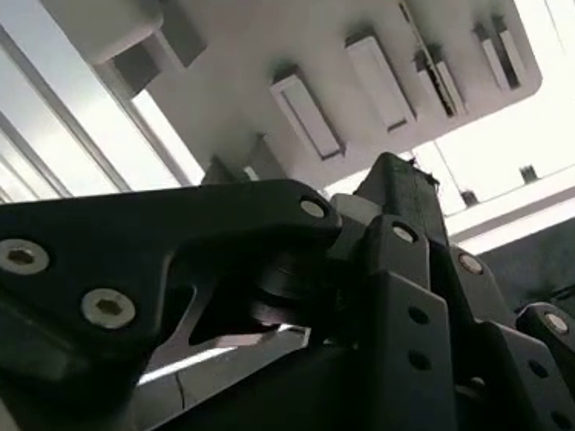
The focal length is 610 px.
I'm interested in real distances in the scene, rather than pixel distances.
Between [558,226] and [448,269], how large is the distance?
130.8 centimetres

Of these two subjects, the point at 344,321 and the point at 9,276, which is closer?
the point at 9,276

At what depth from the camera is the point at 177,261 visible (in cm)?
9.4

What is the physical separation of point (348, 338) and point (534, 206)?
31.6 cm

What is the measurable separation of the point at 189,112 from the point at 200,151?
0.084 feet

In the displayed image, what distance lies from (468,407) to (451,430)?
0.059 ft

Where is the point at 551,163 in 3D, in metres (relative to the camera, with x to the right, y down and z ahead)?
(0.163, -0.032, 0.361)

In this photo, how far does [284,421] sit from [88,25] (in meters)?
0.171

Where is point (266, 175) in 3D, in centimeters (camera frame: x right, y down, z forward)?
(-1.1, -2.3, 35.4)

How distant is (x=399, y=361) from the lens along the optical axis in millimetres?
82

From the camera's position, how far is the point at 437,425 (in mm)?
74

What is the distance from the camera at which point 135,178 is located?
0.410m

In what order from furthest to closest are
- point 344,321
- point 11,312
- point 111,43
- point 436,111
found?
point 436,111 → point 111,43 → point 344,321 → point 11,312

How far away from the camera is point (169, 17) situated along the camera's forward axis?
0.323 meters

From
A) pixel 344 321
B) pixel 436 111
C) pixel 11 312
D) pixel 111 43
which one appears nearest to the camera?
pixel 11 312

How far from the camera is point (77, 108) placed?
1.276 ft

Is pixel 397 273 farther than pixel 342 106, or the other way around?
pixel 342 106

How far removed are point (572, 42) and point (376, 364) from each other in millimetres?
306

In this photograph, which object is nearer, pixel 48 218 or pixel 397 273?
pixel 48 218

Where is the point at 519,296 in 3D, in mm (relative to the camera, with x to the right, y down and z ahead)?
(558, 196, 1409)

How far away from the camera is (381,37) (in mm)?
329

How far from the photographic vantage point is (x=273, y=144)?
0.373 meters

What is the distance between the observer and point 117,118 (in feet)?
1.274
